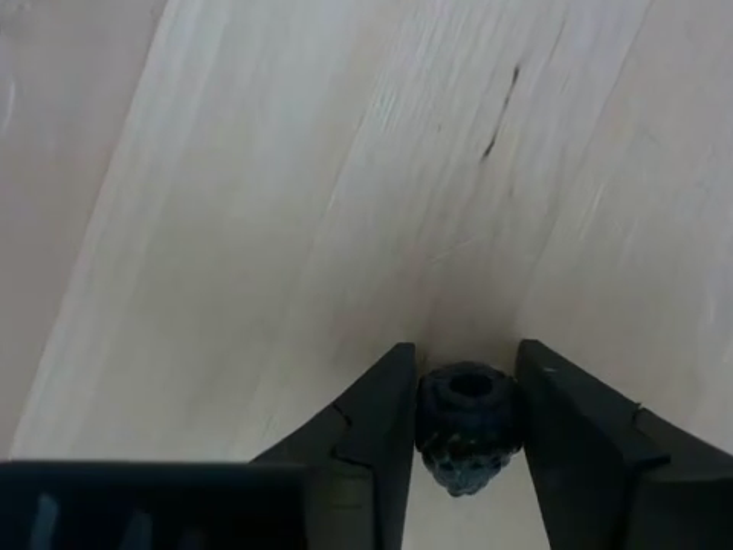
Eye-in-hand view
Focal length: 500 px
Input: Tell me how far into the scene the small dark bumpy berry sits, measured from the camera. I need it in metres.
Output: 0.085 meters
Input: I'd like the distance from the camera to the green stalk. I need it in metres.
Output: I don't see any green stalk in this image.
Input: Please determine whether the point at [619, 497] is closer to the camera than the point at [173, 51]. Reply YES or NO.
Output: YES
